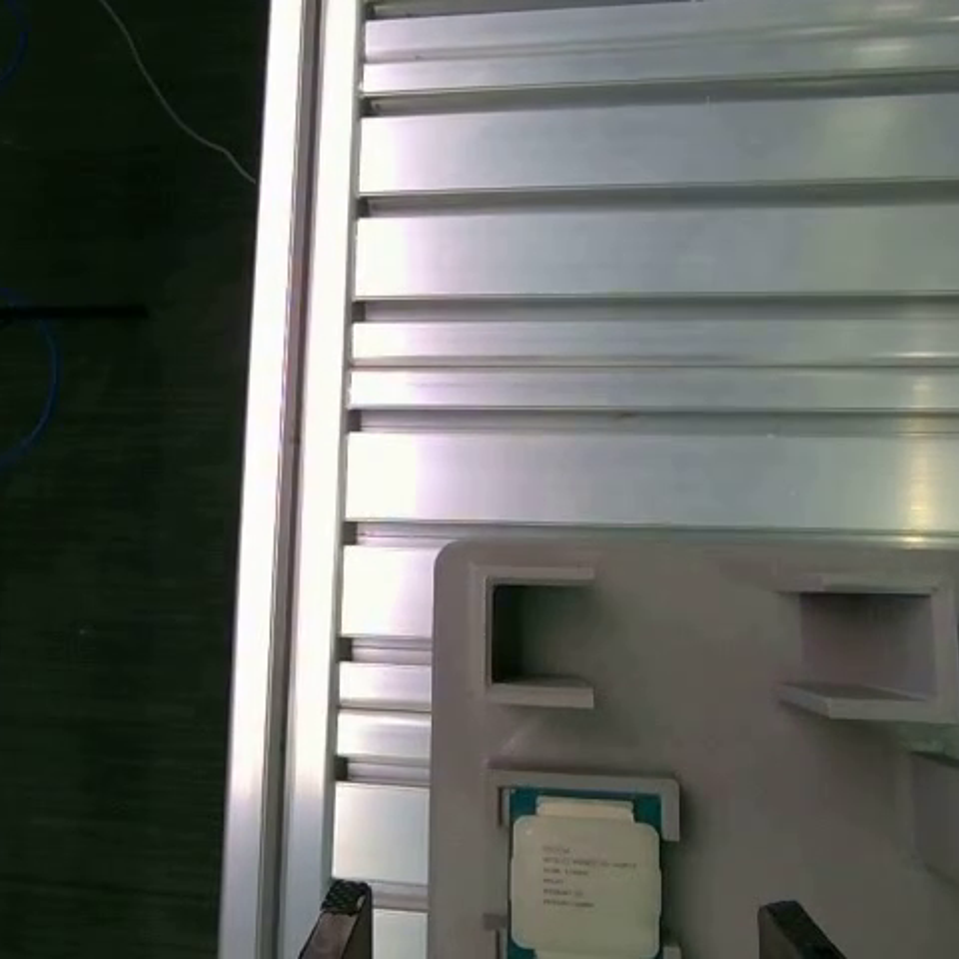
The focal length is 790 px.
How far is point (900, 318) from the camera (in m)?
0.26
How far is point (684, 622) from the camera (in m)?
0.25
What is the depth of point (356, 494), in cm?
27.3
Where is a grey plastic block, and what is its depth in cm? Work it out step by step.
Pixel: (878, 634)
Opposite edges: (870, 720), (875, 577)
Span in the image = sqrt((875 - 870)^2 + (720 - 577)^2) = 143 px
Physical span: about 4.1 cm
Depth = focal length * physical span / span in the image = 790 * 4.1 / 143 = 22.7 cm
